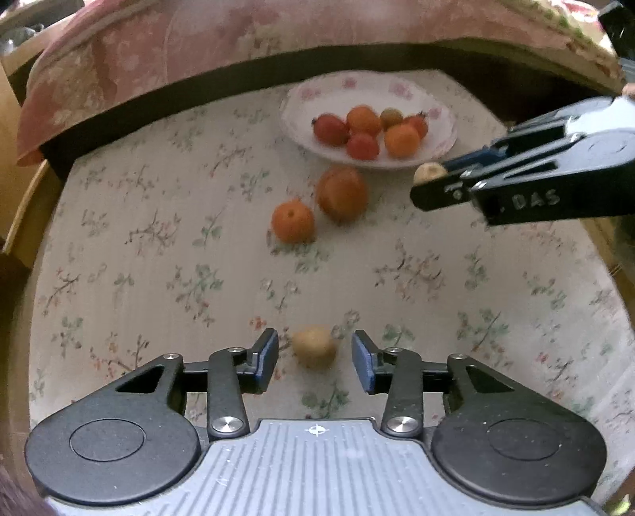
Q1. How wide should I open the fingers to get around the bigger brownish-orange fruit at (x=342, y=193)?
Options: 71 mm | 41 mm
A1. 41 mm

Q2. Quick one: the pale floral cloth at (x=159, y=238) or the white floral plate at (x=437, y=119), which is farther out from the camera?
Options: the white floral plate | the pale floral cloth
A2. the white floral plate

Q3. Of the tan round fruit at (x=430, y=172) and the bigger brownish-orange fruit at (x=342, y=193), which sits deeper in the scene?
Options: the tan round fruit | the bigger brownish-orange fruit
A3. the bigger brownish-orange fruit

